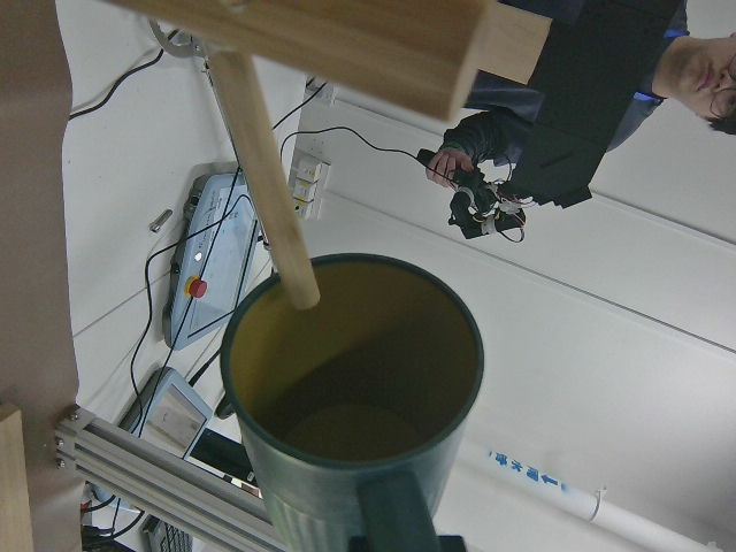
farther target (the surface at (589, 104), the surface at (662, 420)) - The surface at (662, 420).
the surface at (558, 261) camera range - 94 in.
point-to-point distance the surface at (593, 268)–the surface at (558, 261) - 6 in.
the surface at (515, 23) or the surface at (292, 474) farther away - The surface at (515, 23).
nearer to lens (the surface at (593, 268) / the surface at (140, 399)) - The surface at (140, 399).
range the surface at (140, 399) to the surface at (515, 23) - 33 in.
